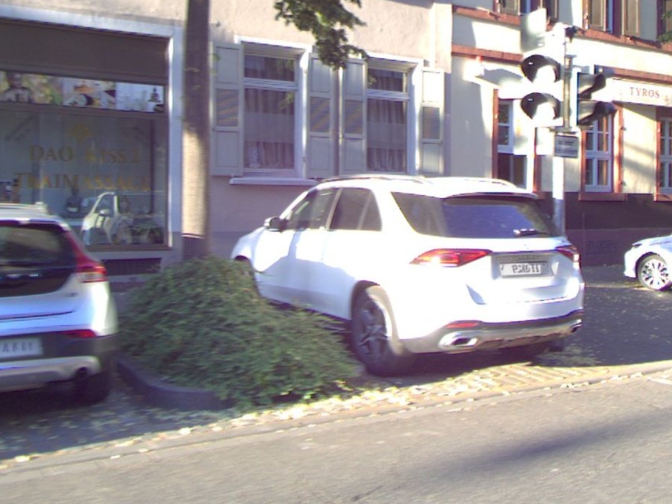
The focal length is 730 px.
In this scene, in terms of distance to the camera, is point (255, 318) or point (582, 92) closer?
point (255, 318)

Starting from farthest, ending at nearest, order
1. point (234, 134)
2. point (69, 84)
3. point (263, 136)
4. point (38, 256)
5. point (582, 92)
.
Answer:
point (263, 136)
point (234, 134)
point (69, 84)
point (582, 92)
point (38, 256)

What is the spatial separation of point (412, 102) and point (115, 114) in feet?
19.0

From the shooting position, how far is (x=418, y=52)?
14.5 metres

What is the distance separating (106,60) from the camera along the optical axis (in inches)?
449

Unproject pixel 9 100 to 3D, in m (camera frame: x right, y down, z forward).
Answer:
(-4.90, -2.19, 10.73)

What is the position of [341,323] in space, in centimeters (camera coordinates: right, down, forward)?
(5, 63, 688)

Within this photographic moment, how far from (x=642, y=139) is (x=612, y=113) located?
48.7 inches

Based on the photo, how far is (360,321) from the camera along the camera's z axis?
6884 millimetres

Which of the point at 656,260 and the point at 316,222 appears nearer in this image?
the point at 316,222

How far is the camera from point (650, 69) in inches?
709

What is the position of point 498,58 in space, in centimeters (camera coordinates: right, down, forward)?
(351, -402, 1556)

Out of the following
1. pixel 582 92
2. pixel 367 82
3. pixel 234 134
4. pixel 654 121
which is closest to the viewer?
pixel 582 92

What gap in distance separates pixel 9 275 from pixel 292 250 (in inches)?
143

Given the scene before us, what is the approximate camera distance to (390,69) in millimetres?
14742

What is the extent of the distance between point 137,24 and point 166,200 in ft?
9.14

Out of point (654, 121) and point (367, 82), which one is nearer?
point (367, 82)

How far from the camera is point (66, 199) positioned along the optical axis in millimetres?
11595

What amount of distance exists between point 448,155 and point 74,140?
735 cm

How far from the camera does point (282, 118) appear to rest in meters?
13.4

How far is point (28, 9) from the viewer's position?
10703 millimetres

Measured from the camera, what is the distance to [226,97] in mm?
12363

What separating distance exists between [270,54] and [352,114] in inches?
73.6
